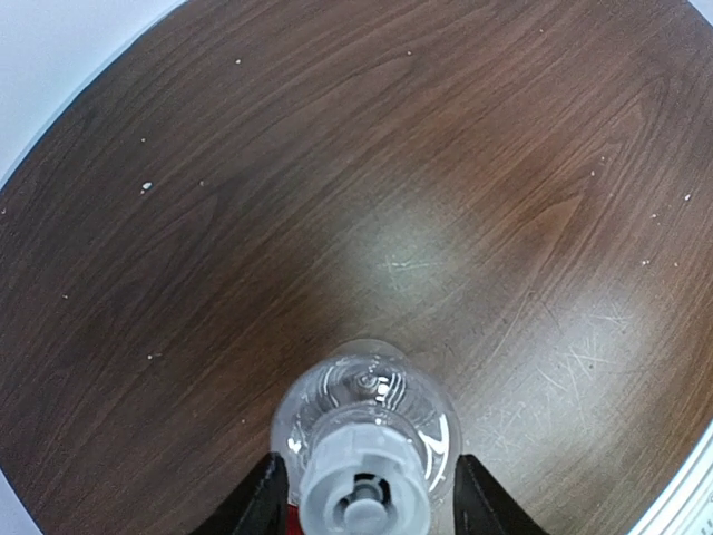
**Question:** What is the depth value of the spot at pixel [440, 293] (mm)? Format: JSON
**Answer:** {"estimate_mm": 262}

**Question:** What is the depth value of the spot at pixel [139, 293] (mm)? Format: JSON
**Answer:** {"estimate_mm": 263}

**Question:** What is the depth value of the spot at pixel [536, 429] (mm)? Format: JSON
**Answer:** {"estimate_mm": 249}

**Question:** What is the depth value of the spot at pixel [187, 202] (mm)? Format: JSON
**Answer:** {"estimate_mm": 272}

